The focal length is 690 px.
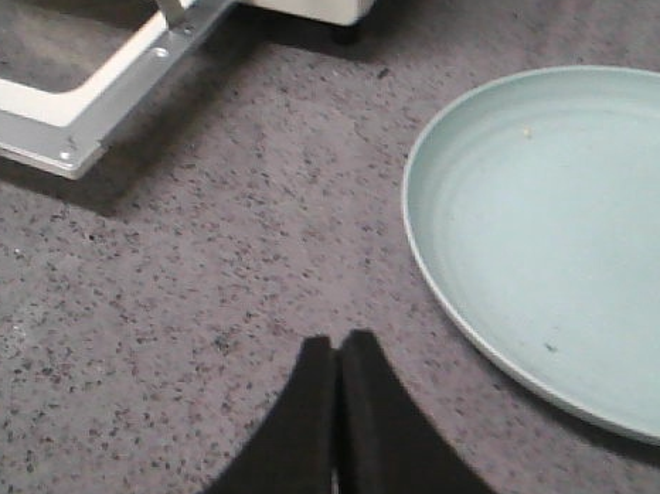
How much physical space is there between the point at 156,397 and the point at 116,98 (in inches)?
5.64

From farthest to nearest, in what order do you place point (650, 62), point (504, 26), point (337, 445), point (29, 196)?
point (504, 26) → point (650, 62) → point (29, 196) → point (337, 445)

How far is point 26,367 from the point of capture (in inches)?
10.57

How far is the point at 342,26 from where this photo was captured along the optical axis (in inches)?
15.77

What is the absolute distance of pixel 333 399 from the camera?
0.092 m

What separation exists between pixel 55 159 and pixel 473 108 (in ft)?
0.630

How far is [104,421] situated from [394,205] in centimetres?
15.3

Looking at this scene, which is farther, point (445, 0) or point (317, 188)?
point (445, 0)

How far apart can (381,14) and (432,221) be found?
7.50 inches

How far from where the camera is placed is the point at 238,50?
40.9cm

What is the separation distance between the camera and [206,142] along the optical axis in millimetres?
355

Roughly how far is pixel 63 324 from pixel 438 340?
5.82 inches

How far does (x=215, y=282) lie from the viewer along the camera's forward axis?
294 mm

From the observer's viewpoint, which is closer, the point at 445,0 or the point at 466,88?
the point at 466,88

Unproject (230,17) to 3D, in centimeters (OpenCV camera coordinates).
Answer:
(-6.3, -14.6, 43.4)

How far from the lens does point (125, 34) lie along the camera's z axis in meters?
0.417

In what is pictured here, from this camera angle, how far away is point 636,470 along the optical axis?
0.239 m

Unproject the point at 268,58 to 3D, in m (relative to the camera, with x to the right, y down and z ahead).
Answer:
(-0.036, -0.111, 0.403)

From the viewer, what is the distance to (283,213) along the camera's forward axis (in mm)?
321

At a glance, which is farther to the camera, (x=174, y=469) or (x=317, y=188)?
(x=317, y=188)

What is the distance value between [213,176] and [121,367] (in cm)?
10.8

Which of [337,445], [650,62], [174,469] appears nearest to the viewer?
[337,445]

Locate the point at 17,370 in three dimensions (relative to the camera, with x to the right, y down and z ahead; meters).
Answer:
(-0.116, 0.045, 0.268)
